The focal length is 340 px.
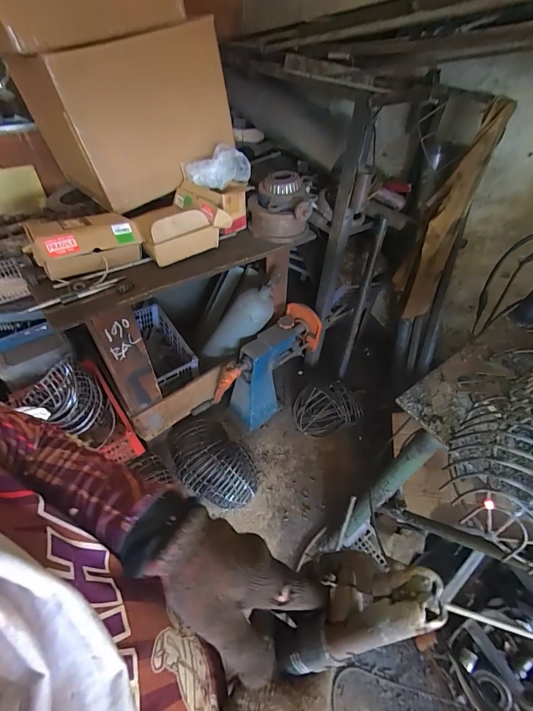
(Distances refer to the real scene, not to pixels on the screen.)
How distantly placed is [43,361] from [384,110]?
65.17 inches

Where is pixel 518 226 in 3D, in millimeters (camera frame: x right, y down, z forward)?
(887, -455, 1190)

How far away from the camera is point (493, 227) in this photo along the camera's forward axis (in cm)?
128.1

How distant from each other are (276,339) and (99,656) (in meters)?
1.20

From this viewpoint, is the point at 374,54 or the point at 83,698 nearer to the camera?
the point at 83,698

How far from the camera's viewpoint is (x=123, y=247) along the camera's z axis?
3.304 feet

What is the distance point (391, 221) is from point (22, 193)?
1.65 m

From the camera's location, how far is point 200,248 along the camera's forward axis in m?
1.09

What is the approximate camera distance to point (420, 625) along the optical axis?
0.24 meters

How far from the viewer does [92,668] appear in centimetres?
18.8

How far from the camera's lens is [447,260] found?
125.5 cm

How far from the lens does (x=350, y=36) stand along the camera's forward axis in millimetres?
1079

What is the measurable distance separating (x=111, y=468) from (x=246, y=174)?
1.25 meters

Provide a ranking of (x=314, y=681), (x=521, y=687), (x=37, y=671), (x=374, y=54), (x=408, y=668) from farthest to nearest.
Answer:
(x=374, y=54) → (x=408, y=668) → (x=521, y=687) → (x=314, y=681) → (x=37, y=671)

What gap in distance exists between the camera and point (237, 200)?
1.17 metres

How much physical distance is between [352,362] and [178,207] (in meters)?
1.30

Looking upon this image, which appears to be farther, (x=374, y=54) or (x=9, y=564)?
(x=374, y=54)

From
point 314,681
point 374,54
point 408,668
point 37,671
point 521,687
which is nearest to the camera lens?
point 37,671

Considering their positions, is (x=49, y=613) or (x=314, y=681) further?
(x=314, y=681)

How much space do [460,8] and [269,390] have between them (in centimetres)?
131.8

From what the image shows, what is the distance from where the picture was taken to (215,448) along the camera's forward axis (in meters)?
1.32

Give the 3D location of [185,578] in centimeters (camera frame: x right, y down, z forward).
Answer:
(-6.5, 17.8, 26.9)

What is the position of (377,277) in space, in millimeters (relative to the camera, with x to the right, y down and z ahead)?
(512, -359, 1563)
